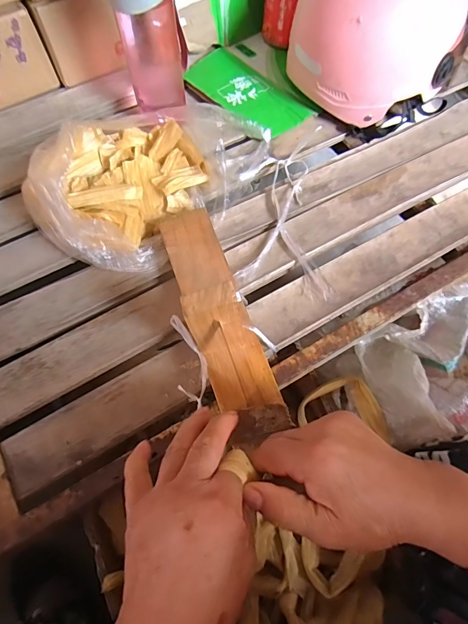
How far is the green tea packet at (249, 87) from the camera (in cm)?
55.6
